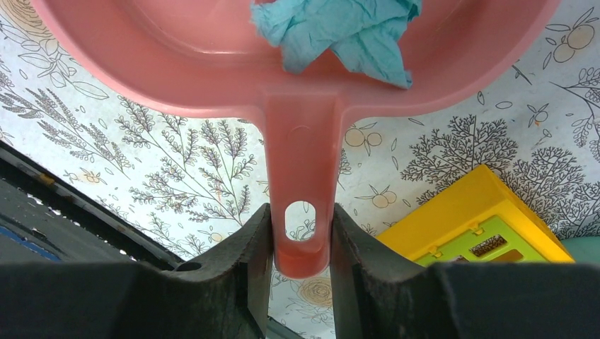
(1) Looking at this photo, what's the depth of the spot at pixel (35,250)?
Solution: 26.4 centimeters
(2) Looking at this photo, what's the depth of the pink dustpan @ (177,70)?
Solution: 10.8 centimeters
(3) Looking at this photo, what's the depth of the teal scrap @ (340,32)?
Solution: 9.4 centimeters
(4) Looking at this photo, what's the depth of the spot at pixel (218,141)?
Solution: 18.3 centimeters
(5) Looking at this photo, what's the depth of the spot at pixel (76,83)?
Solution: 17.4 centimeters
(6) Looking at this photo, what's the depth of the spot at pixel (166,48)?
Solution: 11.2 centimeters
